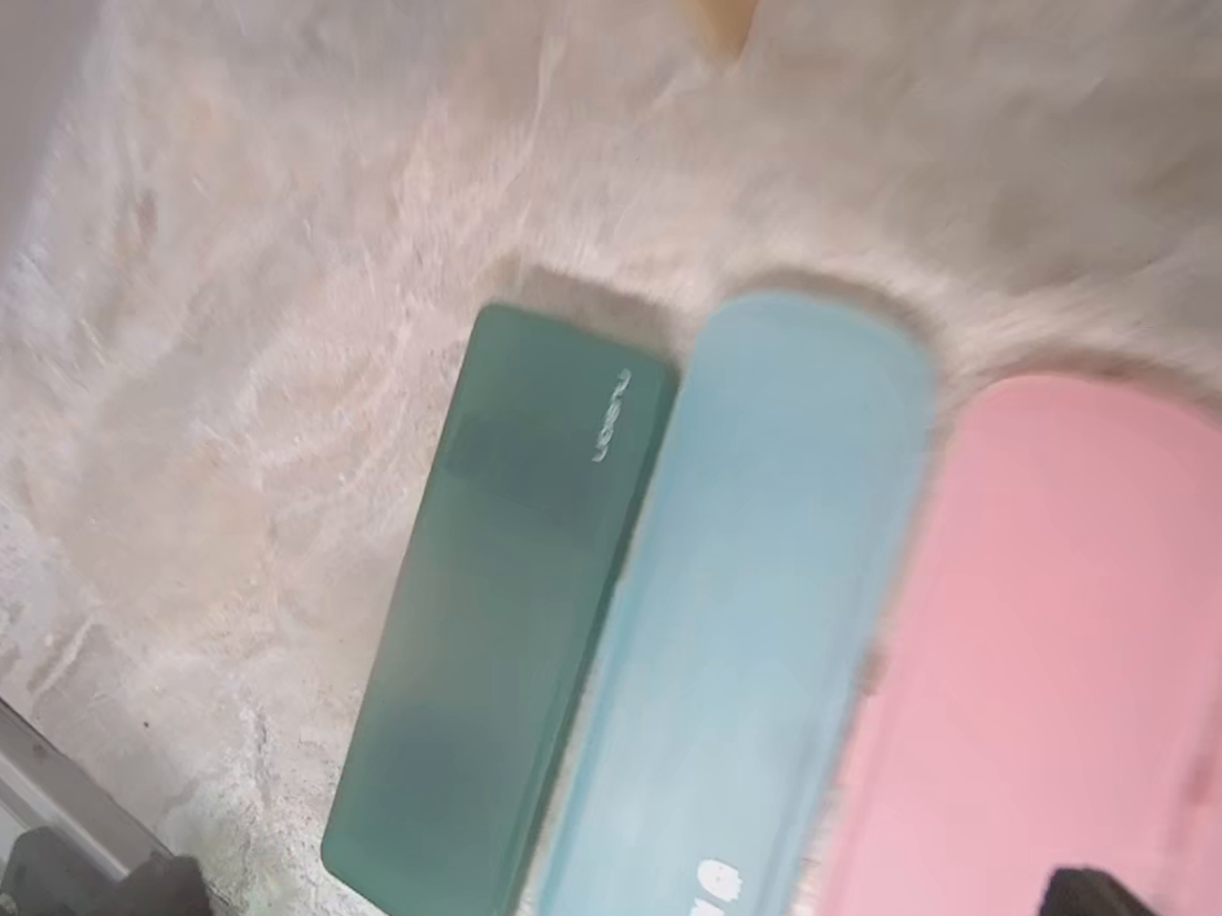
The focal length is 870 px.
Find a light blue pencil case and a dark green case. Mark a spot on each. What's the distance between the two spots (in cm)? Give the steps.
Light blue pencil case: pixel (789, 474), depth ≈ 28.0 cm
Dark green case: pixel (555, 409), depth ≈ 31.2 cm
Offset in the image plane ≈ 7.9 cm
Depth offset = 31.2 - 28.0 = 3.2 cm
Distance = sqrt(offset in the image plane^2 + depth offset^2) = sqrt(7.9^2 + 3.2^2) = 8.5 cm
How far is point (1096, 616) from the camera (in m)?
0.24
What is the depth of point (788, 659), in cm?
27.7
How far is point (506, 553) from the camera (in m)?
0.32
